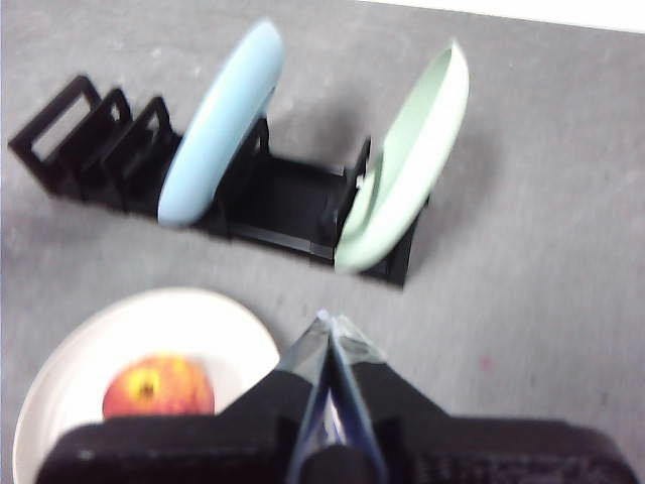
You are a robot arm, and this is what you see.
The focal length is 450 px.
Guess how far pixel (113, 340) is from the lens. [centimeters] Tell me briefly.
Approximately 38.6 cm.
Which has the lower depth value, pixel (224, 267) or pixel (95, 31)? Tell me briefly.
Pretty sure it's pixel (224, 267).
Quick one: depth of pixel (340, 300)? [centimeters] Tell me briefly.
Close to 41.4 cm.
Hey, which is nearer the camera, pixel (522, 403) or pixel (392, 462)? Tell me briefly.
Should be pixel (392, 462).
